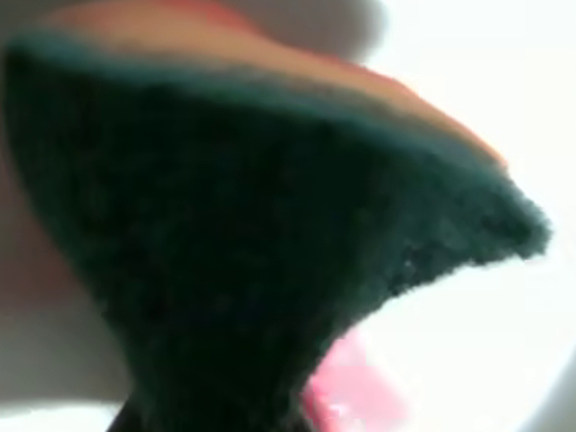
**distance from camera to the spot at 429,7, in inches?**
3.6 inches

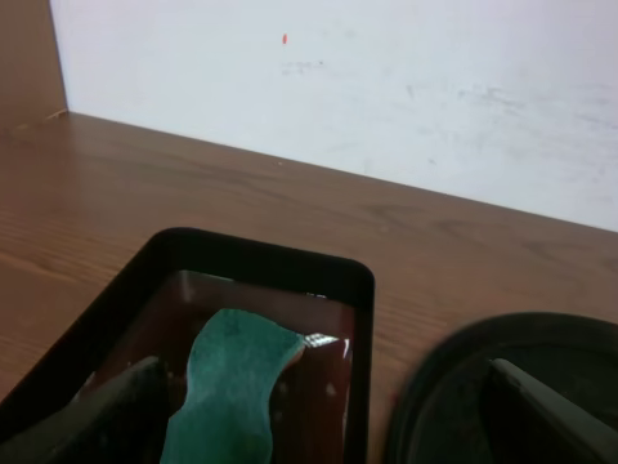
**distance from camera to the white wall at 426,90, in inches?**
20.9 inches

